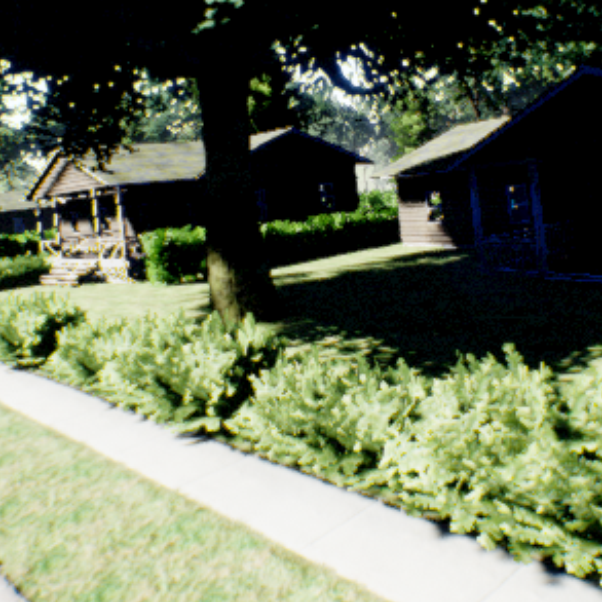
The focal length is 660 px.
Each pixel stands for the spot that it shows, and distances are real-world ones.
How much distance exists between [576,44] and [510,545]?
34133mm

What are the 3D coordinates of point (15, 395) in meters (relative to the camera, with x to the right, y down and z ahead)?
(-5.44, 1.66, 13.48)

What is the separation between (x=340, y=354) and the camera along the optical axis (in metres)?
13.8

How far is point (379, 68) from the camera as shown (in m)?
17.2

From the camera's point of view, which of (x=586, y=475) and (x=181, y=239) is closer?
(x=586, y=475)

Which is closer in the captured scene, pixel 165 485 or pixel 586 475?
pixel 586 475

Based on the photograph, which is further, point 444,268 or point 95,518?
point 444,268

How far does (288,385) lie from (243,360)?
1234 mm

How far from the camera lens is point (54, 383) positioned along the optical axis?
1404 cm

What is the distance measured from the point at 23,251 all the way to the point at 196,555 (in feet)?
151

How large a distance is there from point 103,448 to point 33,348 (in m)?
6.64

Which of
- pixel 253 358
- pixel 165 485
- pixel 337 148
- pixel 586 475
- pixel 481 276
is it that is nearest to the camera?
pixel 586 475

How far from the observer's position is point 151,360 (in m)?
10.7

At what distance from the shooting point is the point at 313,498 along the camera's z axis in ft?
25.1

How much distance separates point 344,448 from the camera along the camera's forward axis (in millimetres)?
8316

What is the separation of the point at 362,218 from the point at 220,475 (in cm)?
2748

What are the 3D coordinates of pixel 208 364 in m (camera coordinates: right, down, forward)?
(-1.34, 0.85, 10.20)

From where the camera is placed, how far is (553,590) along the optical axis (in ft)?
18.2

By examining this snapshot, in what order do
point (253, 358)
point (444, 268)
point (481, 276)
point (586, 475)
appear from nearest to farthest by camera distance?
point (586, 475), point (253, 358), point (481, 276), point (444, 268)

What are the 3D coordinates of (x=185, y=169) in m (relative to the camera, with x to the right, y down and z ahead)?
(-5.61, -6.71, 32.22)

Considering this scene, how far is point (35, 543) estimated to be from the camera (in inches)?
296

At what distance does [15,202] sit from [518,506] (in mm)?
79009

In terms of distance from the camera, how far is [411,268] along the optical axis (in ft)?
81.3
